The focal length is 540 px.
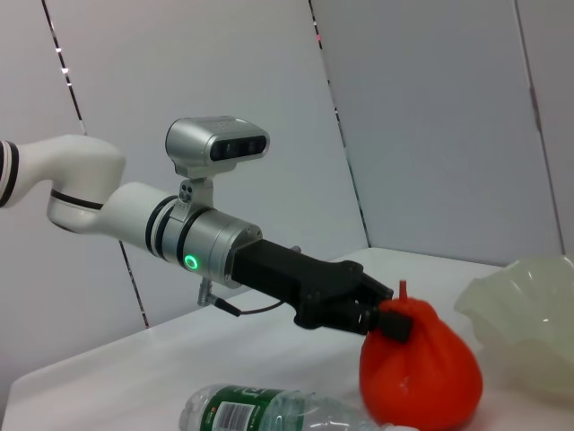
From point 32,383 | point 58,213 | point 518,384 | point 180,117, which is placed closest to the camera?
point 518,384

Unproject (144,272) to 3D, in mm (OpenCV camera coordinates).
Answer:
(-226, 85, 832)

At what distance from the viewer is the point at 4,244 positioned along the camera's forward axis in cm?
75.4

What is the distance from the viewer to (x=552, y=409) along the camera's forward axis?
37.8 cm

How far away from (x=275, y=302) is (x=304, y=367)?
247 mm

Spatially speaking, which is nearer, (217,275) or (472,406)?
(472,406)

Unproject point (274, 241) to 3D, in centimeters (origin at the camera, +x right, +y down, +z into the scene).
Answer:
(-3.0, 4.2, 90.3)

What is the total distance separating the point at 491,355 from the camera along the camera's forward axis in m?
0.474

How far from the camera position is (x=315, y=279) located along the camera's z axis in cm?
41.0

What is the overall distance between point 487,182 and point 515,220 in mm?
56

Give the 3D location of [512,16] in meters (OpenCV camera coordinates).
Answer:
(0.224, -0.204, 0.560)

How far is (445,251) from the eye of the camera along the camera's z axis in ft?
2.563

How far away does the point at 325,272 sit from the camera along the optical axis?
1.372 feet

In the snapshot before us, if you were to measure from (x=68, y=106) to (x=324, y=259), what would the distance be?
46.5 cm

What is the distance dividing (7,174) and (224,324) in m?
0.374

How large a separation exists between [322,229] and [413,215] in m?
0.172

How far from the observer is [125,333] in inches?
32.32

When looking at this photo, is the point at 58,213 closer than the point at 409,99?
Yes

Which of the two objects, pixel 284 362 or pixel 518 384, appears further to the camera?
pixel 284 362

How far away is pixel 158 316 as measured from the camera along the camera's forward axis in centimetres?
84.2

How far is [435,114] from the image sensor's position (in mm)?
708

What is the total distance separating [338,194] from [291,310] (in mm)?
274

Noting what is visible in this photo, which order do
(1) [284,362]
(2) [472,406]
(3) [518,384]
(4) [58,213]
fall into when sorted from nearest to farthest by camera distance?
(2) [472,406] < (3) [518,384] < (4) [58,213] < (1) [284,362]
